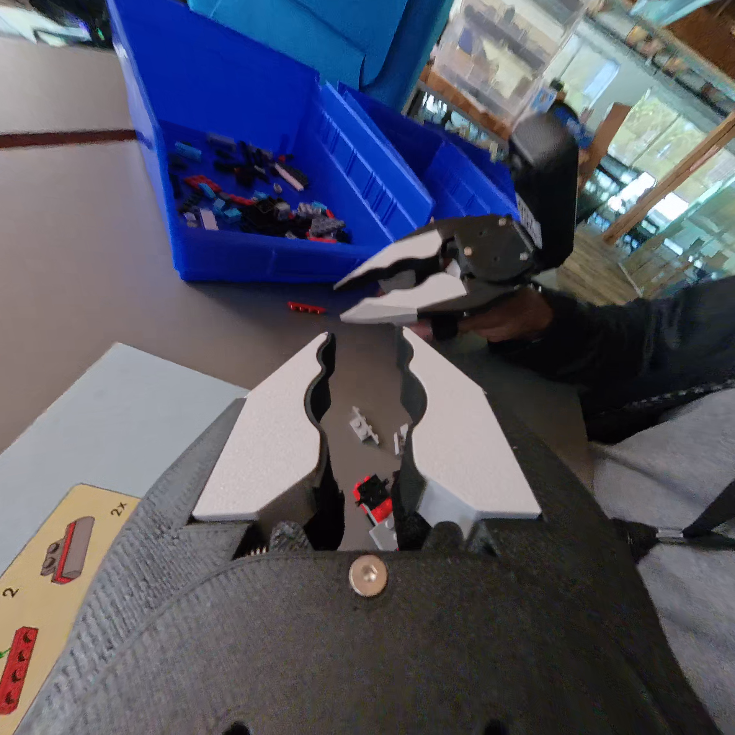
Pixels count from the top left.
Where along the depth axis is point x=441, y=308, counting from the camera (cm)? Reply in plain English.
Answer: Relative to the camera, point x=441, y=308 sits at a depth of 23.6 cm.
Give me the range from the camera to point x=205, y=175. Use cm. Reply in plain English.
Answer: Point x=205, y=175 is at a depth of 32.5 cm.
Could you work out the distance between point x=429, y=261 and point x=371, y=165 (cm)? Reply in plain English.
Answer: Going straight from point x=429, y=261 to point x=371, y=165 covers 14.7 cm.
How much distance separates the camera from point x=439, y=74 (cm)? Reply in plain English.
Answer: Point x=439, y=74 has a depth from the camera of 128.5 cm.
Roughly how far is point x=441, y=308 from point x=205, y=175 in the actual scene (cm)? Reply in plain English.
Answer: The 3D distance between point x=441, y=308 and point x=205, y=175 comes to 29.1 cm.
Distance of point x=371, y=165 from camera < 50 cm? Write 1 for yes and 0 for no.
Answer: 1
